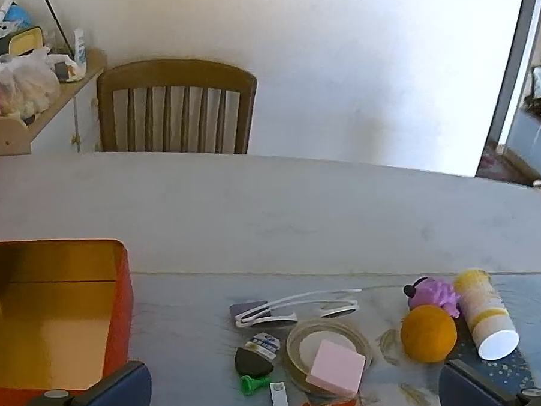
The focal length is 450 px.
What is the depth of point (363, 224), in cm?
60.6
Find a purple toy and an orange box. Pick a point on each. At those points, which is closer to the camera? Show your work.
Purple toy: at (435, 292), depth ≈ 43.7 cm
Orange box: at (25, 319), depth ≈ 39.3 cm
Compare the depths: 39.3 < 43.7
Closer: orange box
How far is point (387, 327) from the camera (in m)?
0.451
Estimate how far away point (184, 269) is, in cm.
48.7
